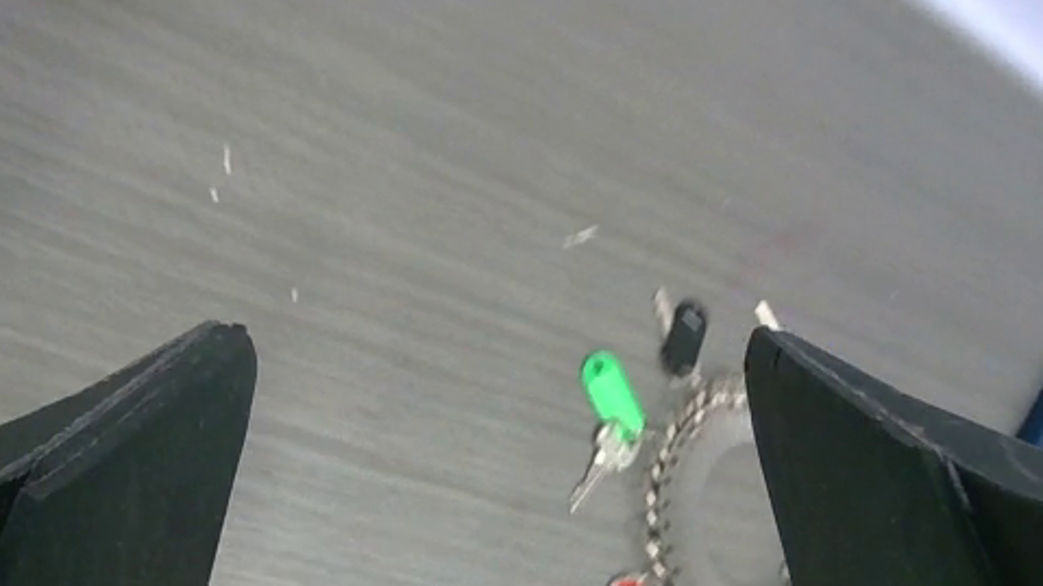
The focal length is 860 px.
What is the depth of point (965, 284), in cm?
62.0
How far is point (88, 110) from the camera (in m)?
0.352
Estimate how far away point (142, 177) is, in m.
0.356
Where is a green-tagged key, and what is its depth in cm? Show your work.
Location: (615, 401)
Opposite edges: (591, 353), (634, 441)
Span in pixels = sqrt((634 - 591)^2 + (441 - 353)^2) = 98 px
Physical span ≈ 5.1 cm
Depth = focal length * physical span / span in pixels = 860 * 5.1 / 98 = 44.8 cm
